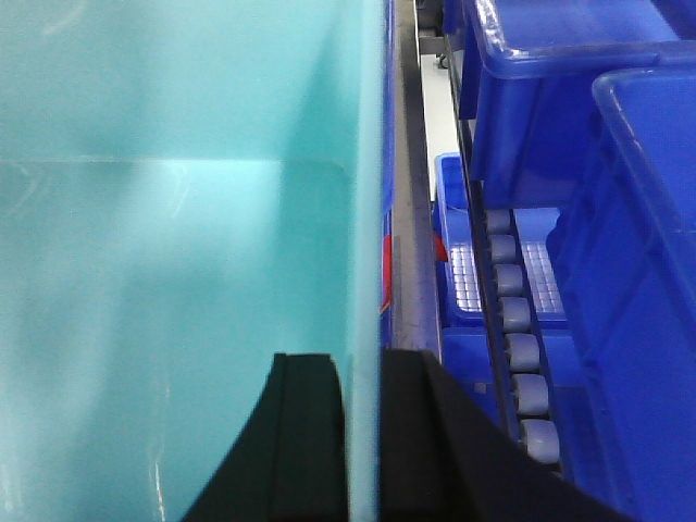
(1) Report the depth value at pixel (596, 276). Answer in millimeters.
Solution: About 394 mm.
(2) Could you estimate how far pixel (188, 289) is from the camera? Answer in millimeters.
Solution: About 201 mm.
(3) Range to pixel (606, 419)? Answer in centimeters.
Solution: About 37.9 cm.
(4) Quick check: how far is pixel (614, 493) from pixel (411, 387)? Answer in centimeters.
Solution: About 32.9 cm.
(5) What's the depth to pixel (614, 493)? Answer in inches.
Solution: About 13.9 in.
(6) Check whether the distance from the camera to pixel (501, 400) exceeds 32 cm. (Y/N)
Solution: Y.
